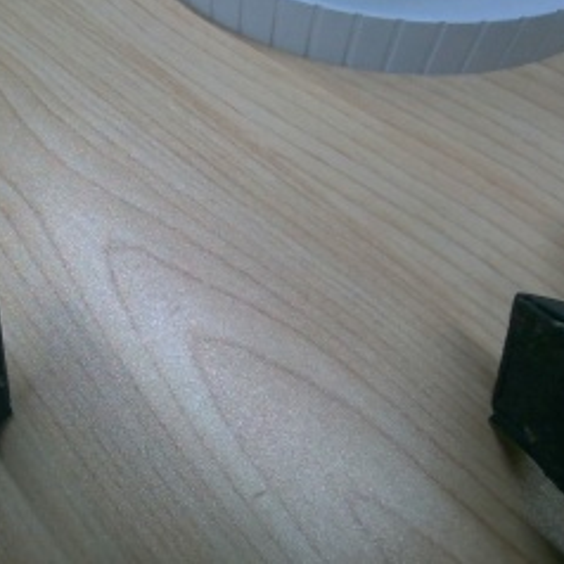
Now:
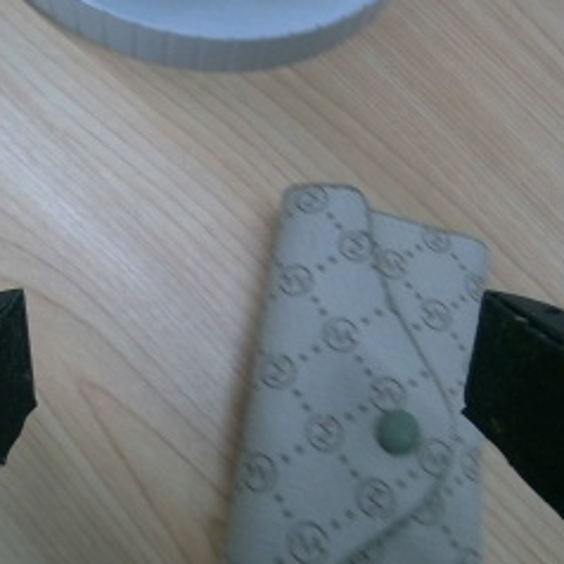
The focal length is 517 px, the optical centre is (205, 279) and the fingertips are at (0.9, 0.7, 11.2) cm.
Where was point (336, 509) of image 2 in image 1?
out of view
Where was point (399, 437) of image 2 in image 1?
out of view
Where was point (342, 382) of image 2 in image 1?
out of view
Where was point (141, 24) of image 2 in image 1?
[364, 15]
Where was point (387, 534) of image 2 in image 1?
out of view
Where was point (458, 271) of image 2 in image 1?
out of view
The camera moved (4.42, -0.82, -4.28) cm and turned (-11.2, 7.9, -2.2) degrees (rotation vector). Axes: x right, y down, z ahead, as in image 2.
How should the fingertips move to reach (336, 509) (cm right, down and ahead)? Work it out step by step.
Same point in image 1: out of view, so can't triangulate
Depth ~ 11.4 cm
Right of the camera = (x - centre x) * depth / focal length = (336 - 205) * 11.4 / 517 = 2.9 cm
Down from the camera = (y - centre y) * depth / focal length = (509 - 279) * 11.4 / 517 = 5.1 cm
From the fingertips = (right, down, depth) - fingertips = (2.9, 5.1, 11.4) - (0.9, 0.7, 11.2) = (2.0, 4.4, 0.2) cm
Would closing now pinch that exact spot? no
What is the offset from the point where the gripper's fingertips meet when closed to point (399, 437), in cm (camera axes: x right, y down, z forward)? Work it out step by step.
Same point in image 1: out of view, so can't triangulate
Depth ~ 12.0 cm
Right of the camera = (x - centre x) * depth / focal length = (399 - 205) * 12.0 / 517 = 4.5 cm
Down from the camera = (y - centre y) * depth / focal length = (437 - 279) * 12.0 / 517 = 3.7 cm
From the fingertips = (right, down, depth) - fingertips = (4.5, 3.7, 12.0) - (0.9, 0.7, 11.2) = (3.6, 3.0, 0.8) cm
Would closing now pinch that exact spot? no
